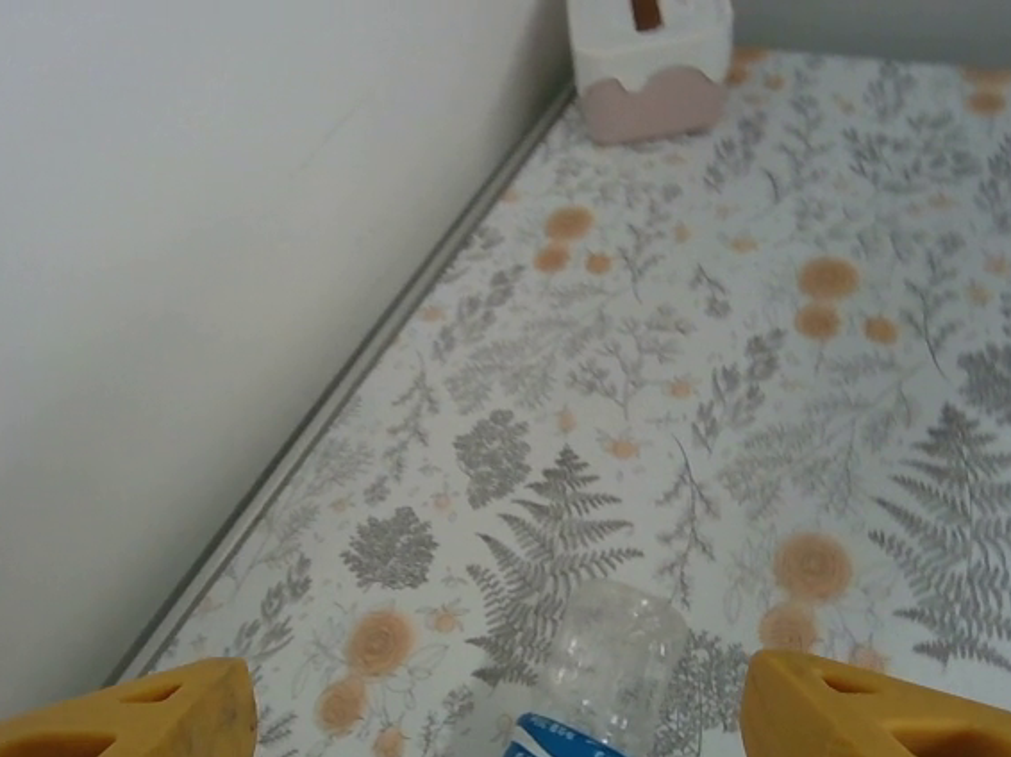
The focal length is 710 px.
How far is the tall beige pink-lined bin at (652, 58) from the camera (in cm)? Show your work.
Physical size: about 11.8 cm
Opposite edges: (576, 72), (726, 72)
Size in the image = 726 - 576 = 150 px
Distance from the camera = focal length * physical size / size in the image = 710 * 11.8 / 150 = 55.9 cm
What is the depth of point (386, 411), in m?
0.513
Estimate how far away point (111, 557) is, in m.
0.459
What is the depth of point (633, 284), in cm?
52.6
